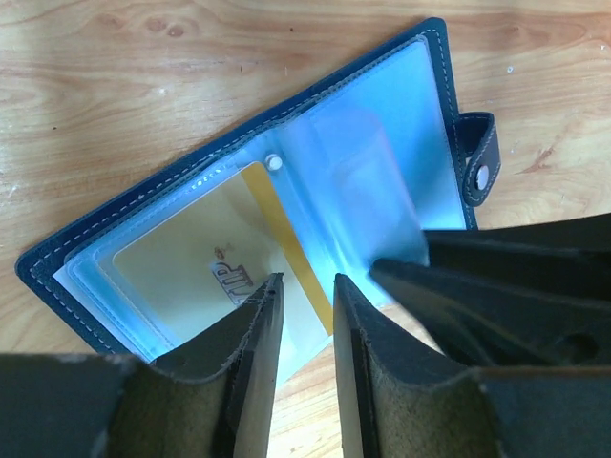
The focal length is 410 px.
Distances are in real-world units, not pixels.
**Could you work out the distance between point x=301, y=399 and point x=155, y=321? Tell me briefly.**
Just about 0.090 m.

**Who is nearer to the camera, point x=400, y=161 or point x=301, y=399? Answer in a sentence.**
Point x=400, y=161 is closest.

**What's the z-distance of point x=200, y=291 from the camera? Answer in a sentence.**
Point x=200, y=291 sits about 0.136 m away.

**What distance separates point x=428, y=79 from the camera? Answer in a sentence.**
It's about 0.153 m away.

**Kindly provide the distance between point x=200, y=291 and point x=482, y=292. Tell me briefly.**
Looks like 0.090 m.

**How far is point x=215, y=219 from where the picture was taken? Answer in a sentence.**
It's about 0.131 m away.

